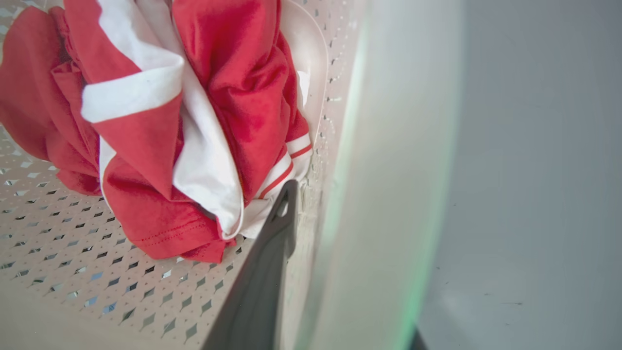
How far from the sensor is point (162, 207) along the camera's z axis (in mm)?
159

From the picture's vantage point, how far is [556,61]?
32.3 cm

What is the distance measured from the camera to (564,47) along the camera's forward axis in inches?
12.47

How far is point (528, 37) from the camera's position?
0.321m

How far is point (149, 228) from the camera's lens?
15.9cm

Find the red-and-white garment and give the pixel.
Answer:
[161,136]

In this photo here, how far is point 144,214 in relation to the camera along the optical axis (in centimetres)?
15.6
